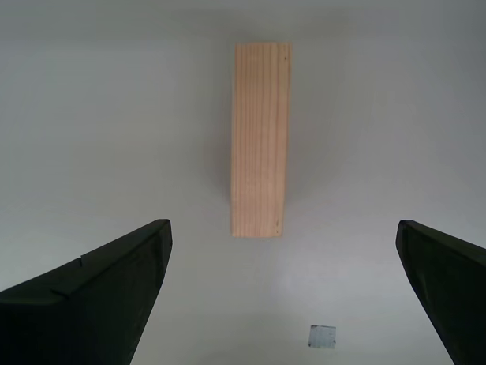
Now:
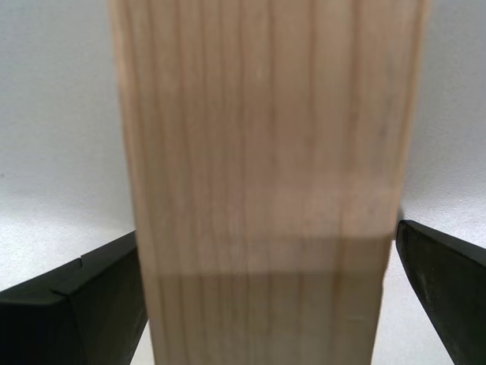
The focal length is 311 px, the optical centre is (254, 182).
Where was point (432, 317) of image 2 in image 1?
on the gripper
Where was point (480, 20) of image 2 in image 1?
[341, 64]
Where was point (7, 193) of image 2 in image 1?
[154, 126]
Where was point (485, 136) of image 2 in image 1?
[349, 107]
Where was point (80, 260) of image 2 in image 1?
on the gripper
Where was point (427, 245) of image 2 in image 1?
on the gripper
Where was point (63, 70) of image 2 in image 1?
[187, 77]
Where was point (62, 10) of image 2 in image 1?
[191, 56]
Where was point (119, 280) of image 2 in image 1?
on the gripper
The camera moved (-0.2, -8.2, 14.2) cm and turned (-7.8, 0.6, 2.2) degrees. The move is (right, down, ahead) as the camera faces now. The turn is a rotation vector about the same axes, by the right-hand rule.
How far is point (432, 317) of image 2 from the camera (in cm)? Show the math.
Same point in image 1: it moves with the camera, so can't triangulate
Estimated depth ~ 8.8 cm
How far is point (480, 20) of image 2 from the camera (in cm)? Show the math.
Same point in image 1: (341, 64)
Lens distortion: small
With the camera's turn undone = (341, 64) rotated by (7.8, -0.6, -2.2) degrees = (337, 10)
Parallax in x = 337 - 480 = -143 px
Pixels from centre = 337 - 254 = 83 px
Depth = (focal length * move right - pixels from centre * move ahead) / parallax = (311 * (-0.2) - 83 * 14.2) / (-143) = (-62.2 - 1178.6) / (-143) = -1240.8 / (-143) = 8.7 cm
